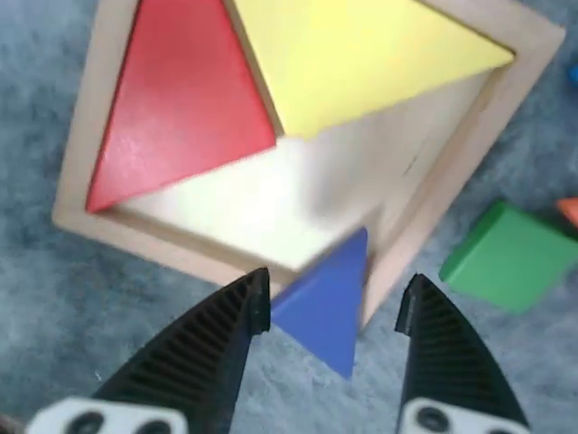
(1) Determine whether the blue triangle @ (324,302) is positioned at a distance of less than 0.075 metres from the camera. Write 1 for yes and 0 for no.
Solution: 0
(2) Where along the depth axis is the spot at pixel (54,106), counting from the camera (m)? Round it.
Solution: 0.14
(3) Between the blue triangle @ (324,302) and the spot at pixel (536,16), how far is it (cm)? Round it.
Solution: 11
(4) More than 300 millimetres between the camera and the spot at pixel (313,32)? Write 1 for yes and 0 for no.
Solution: 0
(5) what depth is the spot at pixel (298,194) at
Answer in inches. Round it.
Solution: 6
